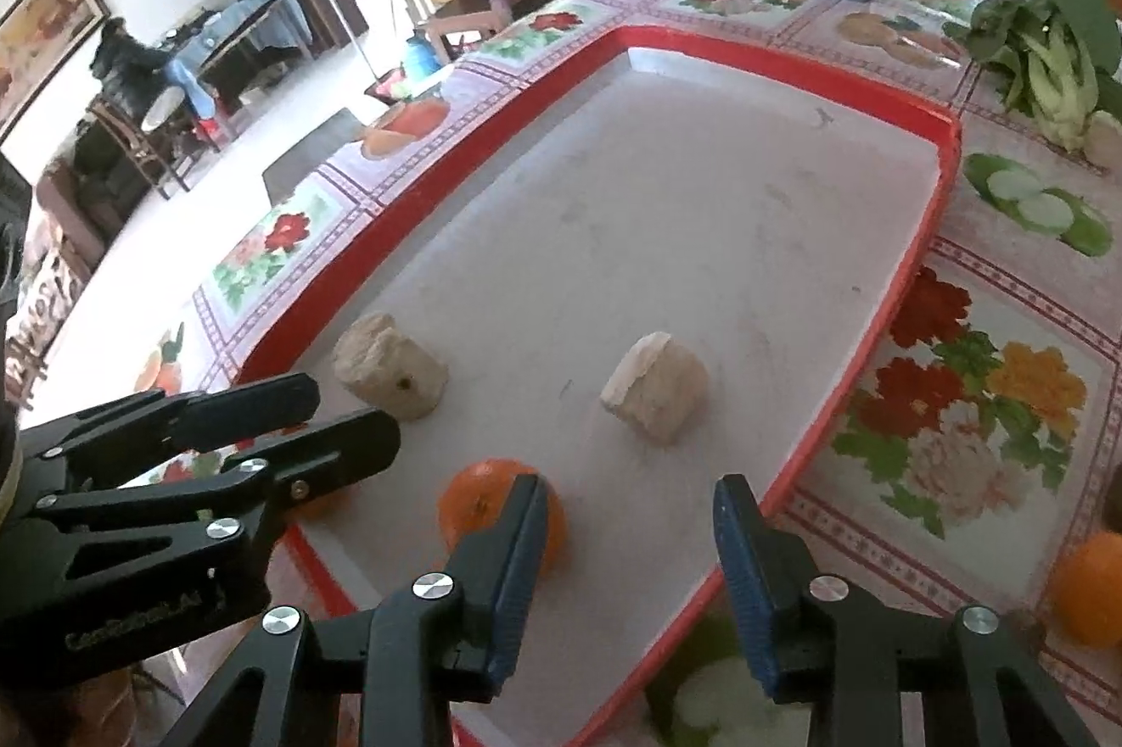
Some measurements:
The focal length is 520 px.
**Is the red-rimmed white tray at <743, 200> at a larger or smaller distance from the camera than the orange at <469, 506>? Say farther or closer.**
Farther

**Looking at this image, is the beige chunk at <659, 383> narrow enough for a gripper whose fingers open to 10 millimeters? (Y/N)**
N

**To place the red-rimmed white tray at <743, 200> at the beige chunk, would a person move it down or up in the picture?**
Down

